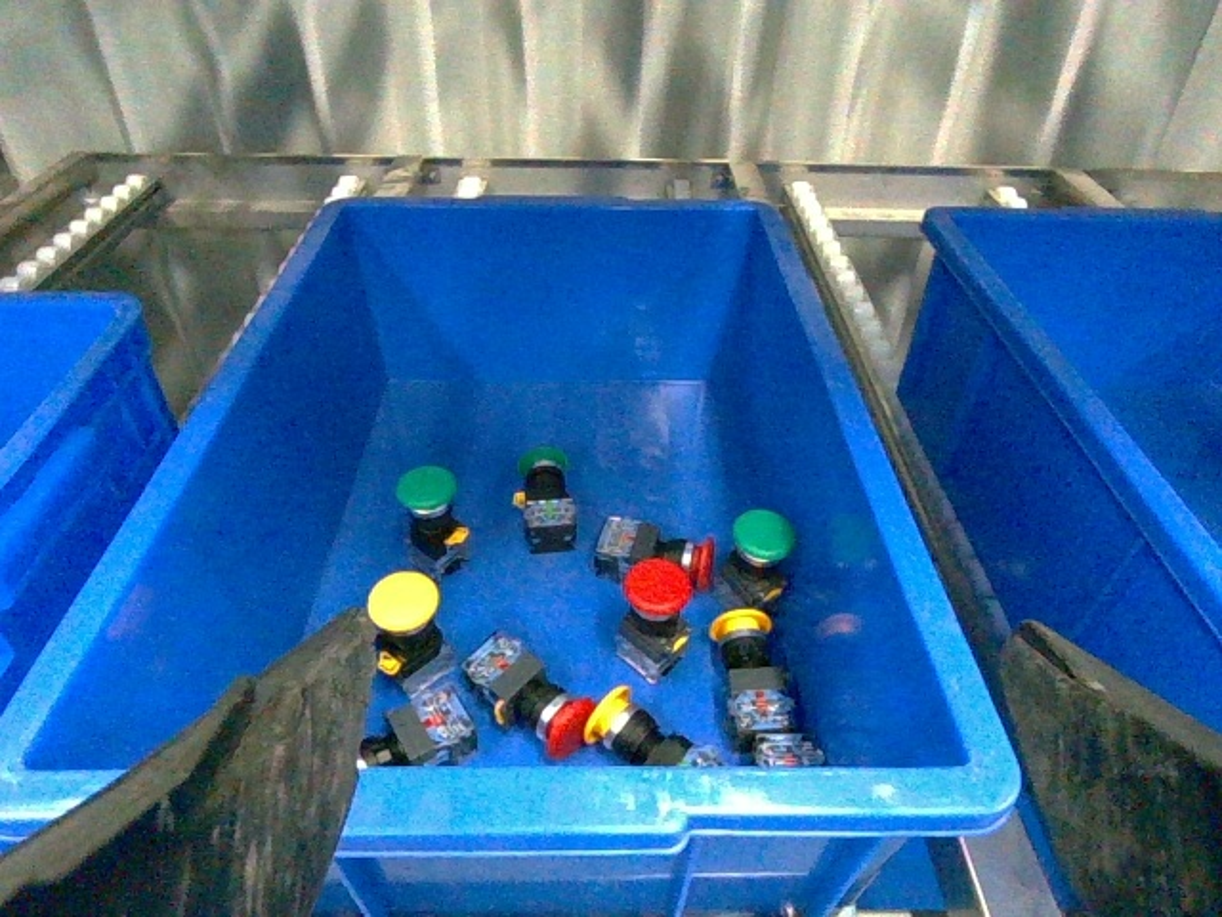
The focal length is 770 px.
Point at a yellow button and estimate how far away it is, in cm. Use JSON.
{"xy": [405, 600], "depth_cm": 42.5}
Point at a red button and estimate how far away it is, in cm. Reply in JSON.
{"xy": [655, 583], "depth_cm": 44.7}
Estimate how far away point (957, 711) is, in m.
0.267
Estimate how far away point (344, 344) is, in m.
0.590
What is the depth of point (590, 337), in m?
0.684
